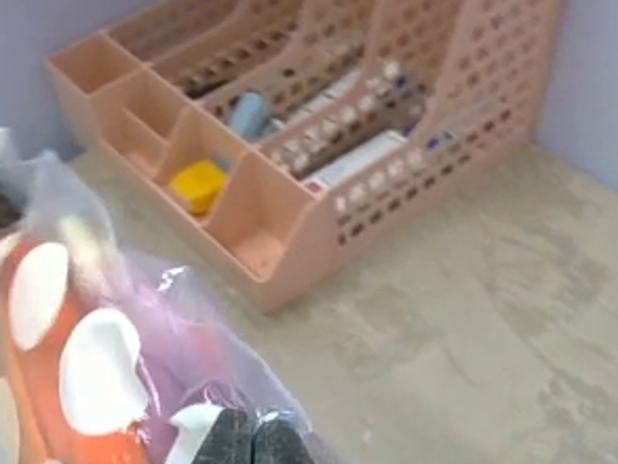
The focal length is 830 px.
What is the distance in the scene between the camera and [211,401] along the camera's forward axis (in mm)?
157

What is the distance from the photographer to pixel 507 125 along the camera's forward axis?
29.76 inches

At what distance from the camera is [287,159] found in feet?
2.328

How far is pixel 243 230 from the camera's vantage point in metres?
0.712

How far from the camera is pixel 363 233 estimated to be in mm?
694

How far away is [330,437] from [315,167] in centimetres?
25.3

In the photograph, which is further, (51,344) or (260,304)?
(260,304)

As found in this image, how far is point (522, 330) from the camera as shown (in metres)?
0.641

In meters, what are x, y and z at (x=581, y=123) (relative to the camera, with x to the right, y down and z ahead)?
(0.234, -0.092, 0.747)

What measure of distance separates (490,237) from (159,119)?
313 mm

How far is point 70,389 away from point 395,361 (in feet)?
1.512

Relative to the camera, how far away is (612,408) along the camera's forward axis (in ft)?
1.926

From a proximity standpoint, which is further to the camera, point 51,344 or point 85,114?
point 85,114

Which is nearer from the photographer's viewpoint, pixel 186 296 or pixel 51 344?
pixel 186 296

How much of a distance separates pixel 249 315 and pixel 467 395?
18.3cm

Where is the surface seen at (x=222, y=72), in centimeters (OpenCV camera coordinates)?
(-8.5, -15.2, 82.5)

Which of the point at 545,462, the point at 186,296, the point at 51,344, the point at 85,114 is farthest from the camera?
the point at 85,114

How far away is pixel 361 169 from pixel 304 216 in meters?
0.061

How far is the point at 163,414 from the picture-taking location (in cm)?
16.3

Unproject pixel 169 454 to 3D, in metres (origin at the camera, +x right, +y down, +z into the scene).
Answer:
(-0.028, 0.044, 0.159)

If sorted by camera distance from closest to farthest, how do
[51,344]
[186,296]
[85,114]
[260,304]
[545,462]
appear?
[186,296] < [51,344] < [545,462] < [260,304] < [85,114]

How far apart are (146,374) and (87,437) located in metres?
0.023

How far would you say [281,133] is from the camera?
68.8 cm
